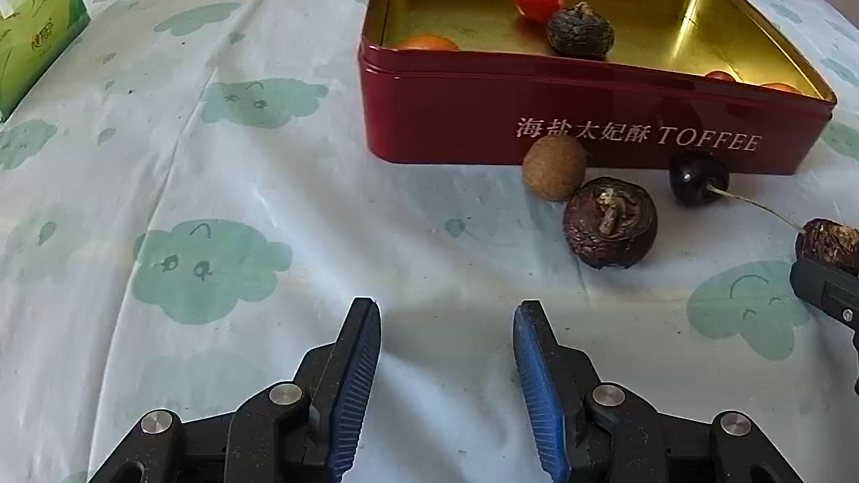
Q1. Imagine arms parked at each side of the frame. Which arm, right or left, would need to stretch more to reach the red toffee tin at column 585, row 118?
A1. Left

Q2. The dark cherry at column 696, row 176 should sit in the middle of the final image. Trimming is not allowed, only adding canvas: which side, right or left?
A2. Right

